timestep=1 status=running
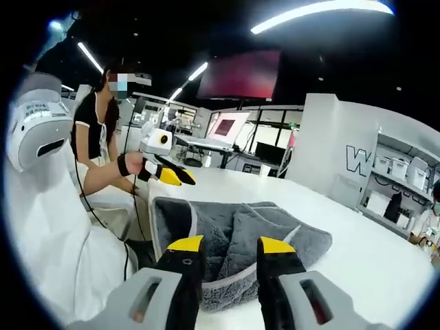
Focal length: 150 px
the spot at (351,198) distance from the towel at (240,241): 2.5 m.
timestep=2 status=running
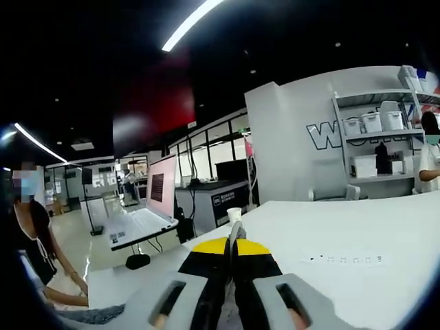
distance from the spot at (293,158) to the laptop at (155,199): 2.3 m.
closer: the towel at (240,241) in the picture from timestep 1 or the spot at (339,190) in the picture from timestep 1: The towel at (240,241) in the picture from timestep 1.
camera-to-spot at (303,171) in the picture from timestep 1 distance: 2.6 m.
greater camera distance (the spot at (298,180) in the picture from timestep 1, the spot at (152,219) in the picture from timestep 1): The spot at (298,180) in the picture from timestep 1.
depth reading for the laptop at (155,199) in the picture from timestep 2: 0.6 m.
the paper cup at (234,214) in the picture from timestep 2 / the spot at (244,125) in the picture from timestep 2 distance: 3.3 m.
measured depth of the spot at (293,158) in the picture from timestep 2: 2.4 m.
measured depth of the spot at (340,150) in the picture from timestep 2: 1.8 m.
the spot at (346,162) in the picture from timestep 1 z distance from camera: 2.0 m.
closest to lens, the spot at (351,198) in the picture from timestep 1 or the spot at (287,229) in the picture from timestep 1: The spot at (287,229) in the picture from timestep 1.
